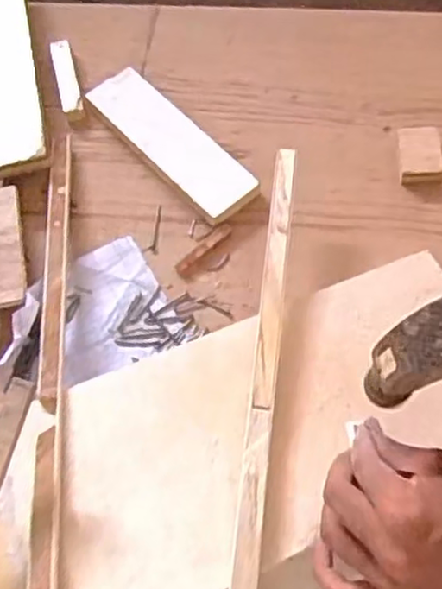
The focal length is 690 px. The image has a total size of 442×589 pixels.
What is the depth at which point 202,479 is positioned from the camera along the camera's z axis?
513mm

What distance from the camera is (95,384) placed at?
0.543m

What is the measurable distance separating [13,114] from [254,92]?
245mm

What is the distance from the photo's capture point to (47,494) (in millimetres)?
503

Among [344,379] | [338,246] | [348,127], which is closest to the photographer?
[344,379]

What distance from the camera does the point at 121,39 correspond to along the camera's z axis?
0.754 m

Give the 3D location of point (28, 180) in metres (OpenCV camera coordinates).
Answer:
(-0.188, -0.111, 0.668)

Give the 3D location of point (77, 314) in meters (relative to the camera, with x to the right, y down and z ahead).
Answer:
(-0.127, 0.017, 0.618)

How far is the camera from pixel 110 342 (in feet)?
1.969

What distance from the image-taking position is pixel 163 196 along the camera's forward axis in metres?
0.657

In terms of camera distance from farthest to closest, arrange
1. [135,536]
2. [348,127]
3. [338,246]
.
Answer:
[348,127] > [338,246] > [135,536]

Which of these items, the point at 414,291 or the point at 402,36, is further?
the point at 402,36

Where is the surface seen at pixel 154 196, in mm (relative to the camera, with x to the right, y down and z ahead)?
(-64, -94, 659)

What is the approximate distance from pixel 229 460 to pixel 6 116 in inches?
15.55

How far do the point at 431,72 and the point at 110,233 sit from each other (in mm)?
370

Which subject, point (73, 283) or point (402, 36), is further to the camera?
point (402, 36)

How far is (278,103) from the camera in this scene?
70.3cm

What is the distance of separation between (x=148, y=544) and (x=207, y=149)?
1.165 ft

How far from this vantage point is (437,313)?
14.87 inches

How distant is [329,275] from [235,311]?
8.7 centimetres

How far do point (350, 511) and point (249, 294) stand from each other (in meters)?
0.229

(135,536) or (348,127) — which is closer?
(135,536)

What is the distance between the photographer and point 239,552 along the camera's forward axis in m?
0.476
